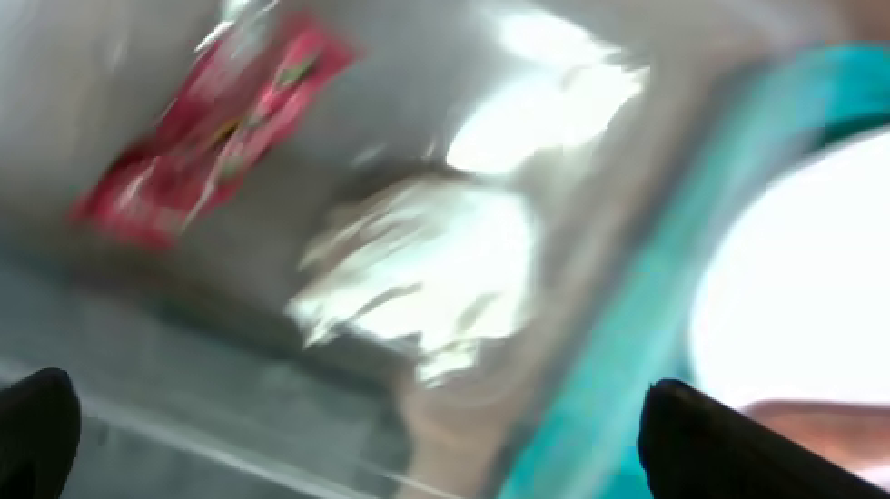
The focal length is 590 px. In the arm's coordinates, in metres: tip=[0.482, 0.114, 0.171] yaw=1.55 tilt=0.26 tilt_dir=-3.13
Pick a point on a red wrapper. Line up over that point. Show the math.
Red wrapper: pixel (244, 98)
Where the gripper would land: (362, 210)
Error right in the picture ≈ -0.045 m
Error up in the picture ≈ 0.043 m
Picture right, in the arm's axes = (cos(yaw), sin(yaw)) = (cos(1.55), sin(1.55)) = (0.021, 1.000)
Picture up, in the arm's axes = (-sin(yaw), cos(yaw)) = (-1.000, 0.021)
Move = error right * picture right + error up * picture up = -0.045 * (0.021, 1.000) + 0.043 * (-1.000, 0.021) = (-0.044, -0.044) m
Goal = tip + move = (0.482, 0.114) + (-0.044, -0.044) = (0.438, 0.070) m
Length of the move = sqrt((-0.044)^2 + (-0.044)^2) = 0.062 m
Lined up before moving (within 0.02 m)? 0.062 >= 0.02, so no
